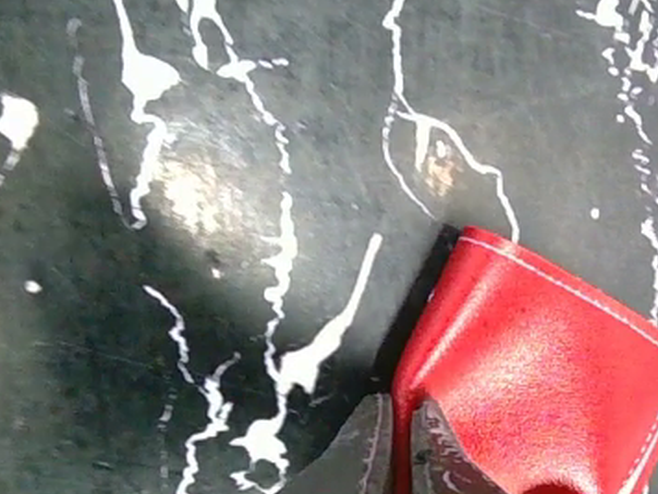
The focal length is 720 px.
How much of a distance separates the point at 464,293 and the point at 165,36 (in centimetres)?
7.1

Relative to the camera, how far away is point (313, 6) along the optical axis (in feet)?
0.433

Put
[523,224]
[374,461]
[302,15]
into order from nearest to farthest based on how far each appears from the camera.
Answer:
[374,461] < [302,15] < [523,224]

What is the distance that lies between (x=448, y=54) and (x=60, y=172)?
0.243ft

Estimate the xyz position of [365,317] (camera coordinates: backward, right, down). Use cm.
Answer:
(-14.6, 0.7, 1.4)

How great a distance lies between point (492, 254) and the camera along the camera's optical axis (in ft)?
0.471

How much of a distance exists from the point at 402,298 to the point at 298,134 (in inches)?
1.55

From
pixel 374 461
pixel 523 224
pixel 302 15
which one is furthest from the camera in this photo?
pixel 523 224

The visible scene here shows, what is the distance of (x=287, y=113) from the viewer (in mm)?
133

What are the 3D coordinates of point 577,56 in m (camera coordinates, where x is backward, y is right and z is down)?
(-0.154, 0.053, -0.041)

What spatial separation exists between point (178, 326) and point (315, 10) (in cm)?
6.1

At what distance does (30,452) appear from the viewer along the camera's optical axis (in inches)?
4.96

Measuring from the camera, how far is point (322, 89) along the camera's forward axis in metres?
0.135

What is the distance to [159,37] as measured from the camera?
0.124m

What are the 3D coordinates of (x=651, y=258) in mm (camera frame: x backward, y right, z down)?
(-172, 80, 2)

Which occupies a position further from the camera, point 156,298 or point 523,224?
point 523,224

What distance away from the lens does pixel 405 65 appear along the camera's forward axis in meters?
0.140

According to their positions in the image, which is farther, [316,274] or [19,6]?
[316,274]

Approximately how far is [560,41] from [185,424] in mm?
109

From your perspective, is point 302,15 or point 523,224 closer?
point 302,15

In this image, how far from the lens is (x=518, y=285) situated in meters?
0.145

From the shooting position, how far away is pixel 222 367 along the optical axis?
13.6cm

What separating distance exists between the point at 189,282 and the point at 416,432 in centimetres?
4.8
